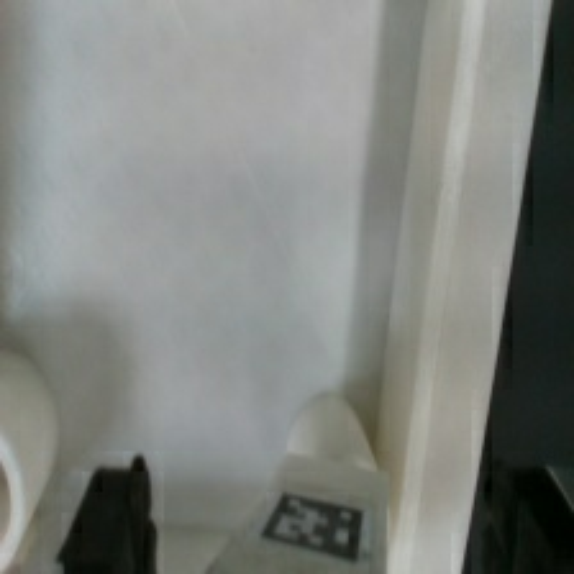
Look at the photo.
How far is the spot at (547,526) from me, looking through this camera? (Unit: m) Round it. 0.07 m
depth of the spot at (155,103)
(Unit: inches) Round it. 5 in
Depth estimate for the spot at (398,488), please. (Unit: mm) 138 mm
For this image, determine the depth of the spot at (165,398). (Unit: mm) 147 mm
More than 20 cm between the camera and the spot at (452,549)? no
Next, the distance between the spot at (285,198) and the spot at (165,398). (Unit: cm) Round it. 6 cm
